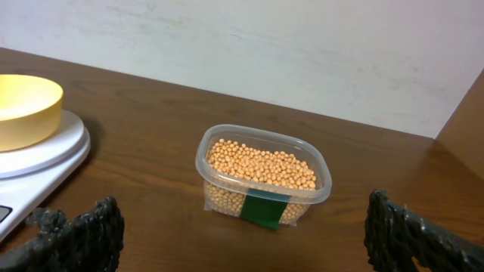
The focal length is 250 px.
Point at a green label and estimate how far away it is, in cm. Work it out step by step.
Position in the image: (262, 210)
Endpoints: (244, 201), (282, 213)
Apparent span = √((282 - 244)² + (213 - 201)²) = 40 px
Real span ≈ 4.6 cm
Depth = focal length · real span / apparent span = 250 · 4.6 / 40 = 28.8 cm
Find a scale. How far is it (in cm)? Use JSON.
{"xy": [38, 165], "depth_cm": 26.3}
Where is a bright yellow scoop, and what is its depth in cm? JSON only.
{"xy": [31, 94], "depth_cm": 31.5}
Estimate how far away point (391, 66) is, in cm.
57.9
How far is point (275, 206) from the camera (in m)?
0.27
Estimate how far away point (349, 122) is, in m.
0.61
